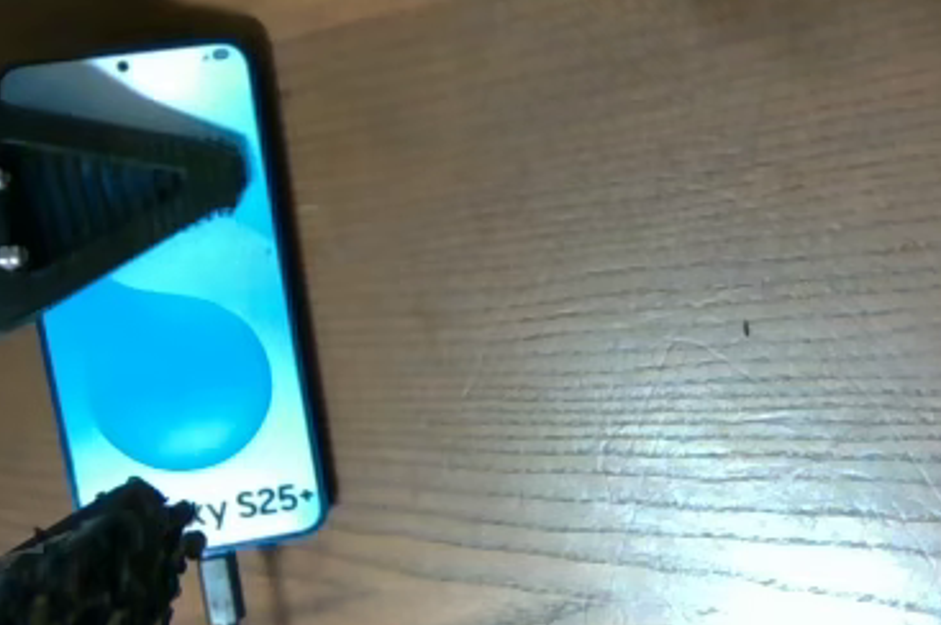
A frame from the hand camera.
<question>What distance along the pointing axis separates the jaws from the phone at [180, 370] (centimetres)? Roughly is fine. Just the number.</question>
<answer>14</answer>
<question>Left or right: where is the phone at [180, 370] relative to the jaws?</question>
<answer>left</answer>
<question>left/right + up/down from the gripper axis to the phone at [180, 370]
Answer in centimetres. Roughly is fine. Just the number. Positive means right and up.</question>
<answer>(-12, -8)</answer>
